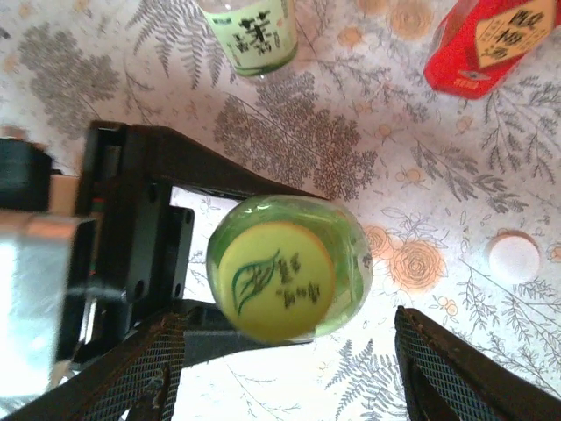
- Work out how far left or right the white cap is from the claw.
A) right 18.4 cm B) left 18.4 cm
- A)
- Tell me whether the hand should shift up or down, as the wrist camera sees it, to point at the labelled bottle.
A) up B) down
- A)
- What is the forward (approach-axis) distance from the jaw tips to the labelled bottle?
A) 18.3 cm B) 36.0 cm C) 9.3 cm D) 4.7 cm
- A)
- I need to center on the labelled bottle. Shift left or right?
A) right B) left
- B)
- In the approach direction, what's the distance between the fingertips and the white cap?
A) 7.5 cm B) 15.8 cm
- B)
